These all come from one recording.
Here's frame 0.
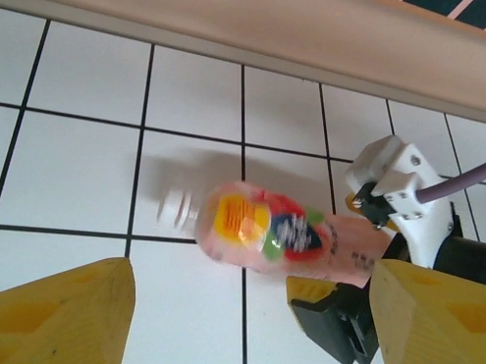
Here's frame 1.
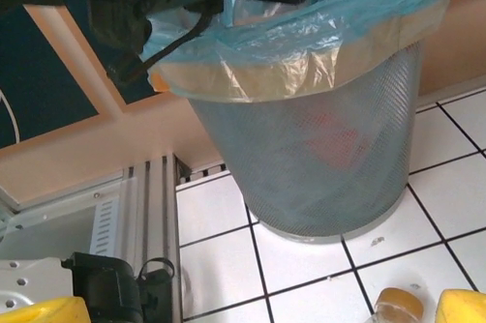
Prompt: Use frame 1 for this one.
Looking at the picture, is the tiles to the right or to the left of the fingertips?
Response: right

